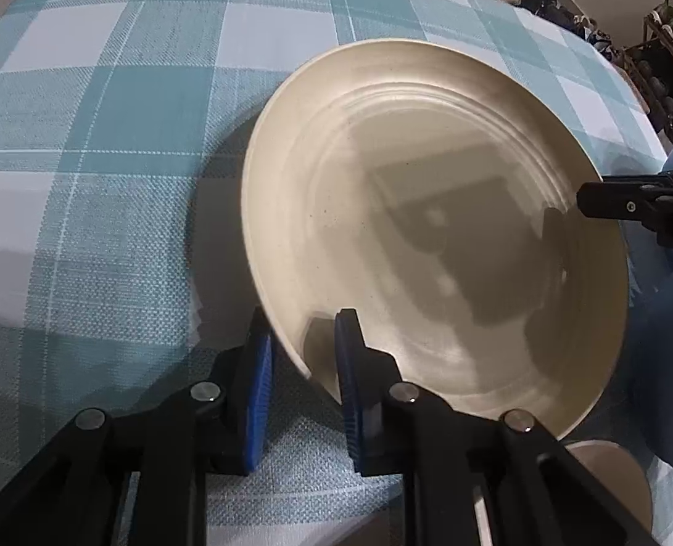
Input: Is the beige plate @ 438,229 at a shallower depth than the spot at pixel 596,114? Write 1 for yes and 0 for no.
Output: 1
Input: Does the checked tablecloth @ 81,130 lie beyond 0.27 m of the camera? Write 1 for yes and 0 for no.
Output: 0
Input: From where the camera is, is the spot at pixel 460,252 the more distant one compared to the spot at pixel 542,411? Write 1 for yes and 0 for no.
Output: 1
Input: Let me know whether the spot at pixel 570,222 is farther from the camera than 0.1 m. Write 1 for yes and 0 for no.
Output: 1
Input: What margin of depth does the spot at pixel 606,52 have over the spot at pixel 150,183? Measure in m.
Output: 1.305 m
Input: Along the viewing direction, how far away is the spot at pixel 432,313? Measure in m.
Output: 0.174 m
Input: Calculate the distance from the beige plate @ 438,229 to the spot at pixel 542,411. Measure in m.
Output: 0.107 m
